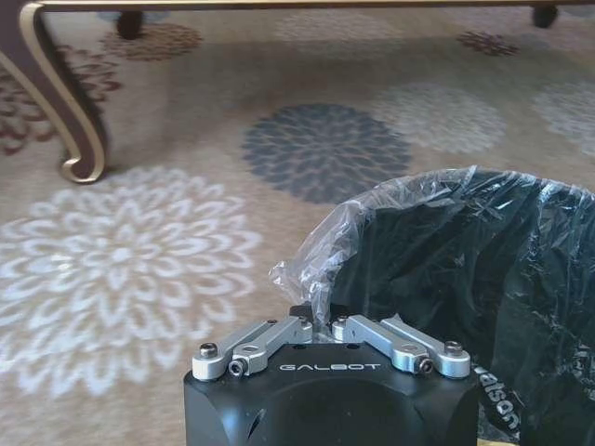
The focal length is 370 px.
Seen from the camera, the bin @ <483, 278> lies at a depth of 23.4 cm.
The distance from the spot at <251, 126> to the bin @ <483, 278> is 72.3 cm.
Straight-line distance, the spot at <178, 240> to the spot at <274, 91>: 54.1 cm.
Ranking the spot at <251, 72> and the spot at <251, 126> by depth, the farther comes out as the spot at <251, 72>.
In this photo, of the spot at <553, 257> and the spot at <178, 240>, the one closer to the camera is the spot at <553, 257>.
